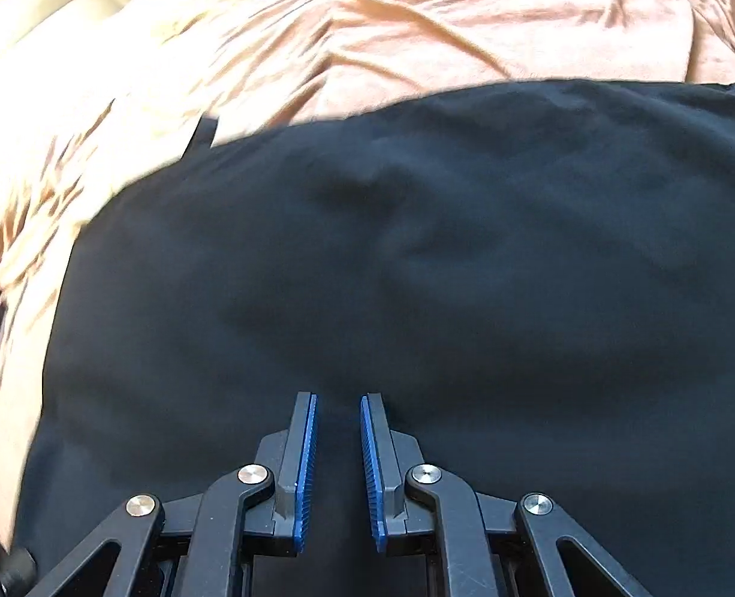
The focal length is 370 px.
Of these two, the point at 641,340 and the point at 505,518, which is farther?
the point at 641,340

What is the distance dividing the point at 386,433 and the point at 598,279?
0.091 meters

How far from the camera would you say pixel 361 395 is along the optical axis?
128 millimetres

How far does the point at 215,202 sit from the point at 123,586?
0.178 meters

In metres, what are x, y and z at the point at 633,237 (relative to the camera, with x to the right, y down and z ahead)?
(0.103, -0.024, 0.119)

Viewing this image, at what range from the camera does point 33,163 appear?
0.448 meters

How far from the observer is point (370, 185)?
16.2 cm

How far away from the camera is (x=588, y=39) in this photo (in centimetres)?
17.9

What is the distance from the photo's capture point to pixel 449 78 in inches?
8.12

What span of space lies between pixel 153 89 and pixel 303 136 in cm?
41.6

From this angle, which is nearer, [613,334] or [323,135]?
[613,334]

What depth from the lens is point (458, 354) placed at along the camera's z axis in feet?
0.405

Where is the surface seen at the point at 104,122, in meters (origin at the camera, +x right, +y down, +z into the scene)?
(-0.418, -0.292, 0.456)

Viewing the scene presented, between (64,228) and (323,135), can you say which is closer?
(323,135)

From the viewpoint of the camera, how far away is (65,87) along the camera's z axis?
0.522 m

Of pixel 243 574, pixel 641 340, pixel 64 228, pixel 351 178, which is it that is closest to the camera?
pixel 243 574

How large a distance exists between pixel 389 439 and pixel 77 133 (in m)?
0.732

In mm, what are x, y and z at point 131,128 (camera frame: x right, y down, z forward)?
(-291, -219, 376)

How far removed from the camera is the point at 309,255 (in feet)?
0.515

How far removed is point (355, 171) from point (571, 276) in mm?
103

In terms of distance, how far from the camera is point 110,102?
20.34 inches

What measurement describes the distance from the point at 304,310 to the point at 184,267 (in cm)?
7.0

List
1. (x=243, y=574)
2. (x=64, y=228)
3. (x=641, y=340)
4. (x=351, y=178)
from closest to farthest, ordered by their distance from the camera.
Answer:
(x=243, y=574) < (x=641, y=340) < (x=351, y=178) < (x=64, y=228)
